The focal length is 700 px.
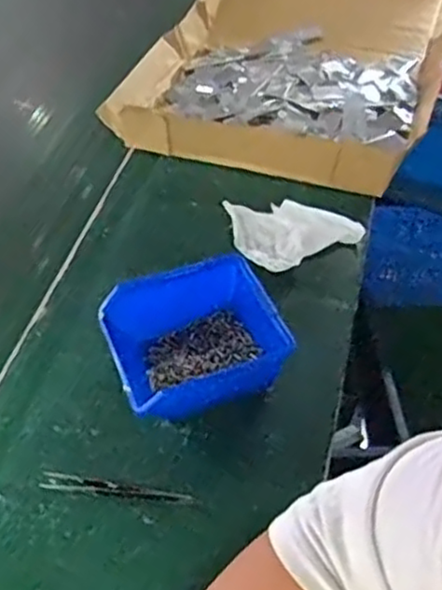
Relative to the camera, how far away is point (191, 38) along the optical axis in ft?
3.192

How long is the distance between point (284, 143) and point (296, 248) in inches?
5.57

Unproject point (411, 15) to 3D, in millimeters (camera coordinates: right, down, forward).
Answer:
(272, -399, 1016)

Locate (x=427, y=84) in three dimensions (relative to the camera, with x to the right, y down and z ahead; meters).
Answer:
(0.263, -0.268, 0.906)

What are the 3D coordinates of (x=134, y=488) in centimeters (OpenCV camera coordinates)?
(-6.5, 14.6, 52.4)

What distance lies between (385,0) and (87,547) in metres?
0.900

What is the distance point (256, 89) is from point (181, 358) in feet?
1.390

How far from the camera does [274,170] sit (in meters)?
0.787

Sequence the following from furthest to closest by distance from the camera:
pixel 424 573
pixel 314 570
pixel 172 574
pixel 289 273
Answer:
1. pixel 289 273
2. pixel 172 574
3. pixel 314 570
4. pixel 424 573

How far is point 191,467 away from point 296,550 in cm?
14.9

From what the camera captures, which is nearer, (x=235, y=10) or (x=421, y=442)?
(x=421, y=442)

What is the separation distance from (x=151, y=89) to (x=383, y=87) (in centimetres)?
30.1

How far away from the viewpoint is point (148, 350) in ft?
2.018

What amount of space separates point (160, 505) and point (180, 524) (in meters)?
0.021

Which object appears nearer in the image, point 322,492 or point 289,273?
point 322,492

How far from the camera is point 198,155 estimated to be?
0.804m

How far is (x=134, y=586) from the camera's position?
47.5cm

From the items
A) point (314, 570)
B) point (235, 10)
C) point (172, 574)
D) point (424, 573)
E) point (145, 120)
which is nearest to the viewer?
point (424, 573)

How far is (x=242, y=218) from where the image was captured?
74.0cm

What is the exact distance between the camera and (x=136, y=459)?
54.5cm

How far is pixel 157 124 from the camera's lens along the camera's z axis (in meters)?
0.797

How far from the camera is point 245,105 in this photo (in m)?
0.849

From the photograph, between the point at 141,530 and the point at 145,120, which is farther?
the point at 145,120
